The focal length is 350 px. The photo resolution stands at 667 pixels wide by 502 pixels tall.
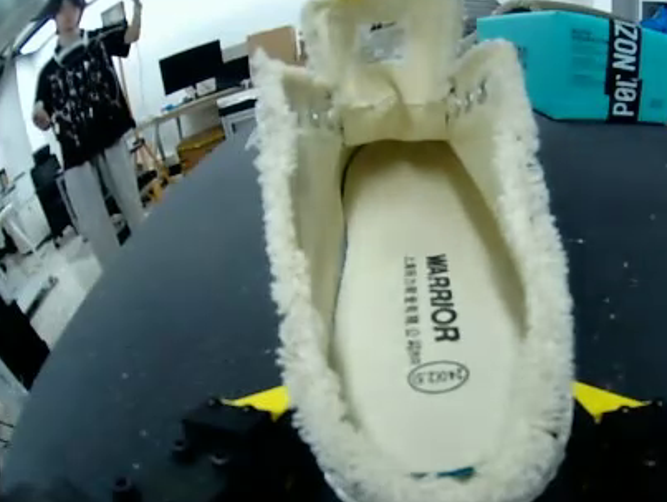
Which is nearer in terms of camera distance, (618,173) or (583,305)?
(583,305)

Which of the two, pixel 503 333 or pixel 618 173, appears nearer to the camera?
pixel 503 333

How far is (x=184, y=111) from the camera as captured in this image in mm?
2616

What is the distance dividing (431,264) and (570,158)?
232 millimetres

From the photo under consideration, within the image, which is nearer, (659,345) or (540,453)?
(540,453)

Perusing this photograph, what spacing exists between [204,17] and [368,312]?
359.6 centimetres

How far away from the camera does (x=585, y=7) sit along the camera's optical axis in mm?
1165

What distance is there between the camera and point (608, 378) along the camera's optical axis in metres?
0.089

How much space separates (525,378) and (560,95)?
0.414m

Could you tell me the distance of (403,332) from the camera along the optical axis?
106 millimetres

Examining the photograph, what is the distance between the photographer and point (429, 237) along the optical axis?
0.125m

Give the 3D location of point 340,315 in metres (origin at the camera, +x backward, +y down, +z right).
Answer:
(-0.115, 0.021, 0.002)

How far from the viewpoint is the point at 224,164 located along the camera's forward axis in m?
0.423

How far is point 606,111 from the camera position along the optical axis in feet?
1.052

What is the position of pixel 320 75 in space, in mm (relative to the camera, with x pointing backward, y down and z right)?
(-143, -78, -10)

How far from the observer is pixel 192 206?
32.5cm

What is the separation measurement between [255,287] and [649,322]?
197 millimetres

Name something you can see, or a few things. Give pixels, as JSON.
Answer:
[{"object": "tongue", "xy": [379, 35]}]
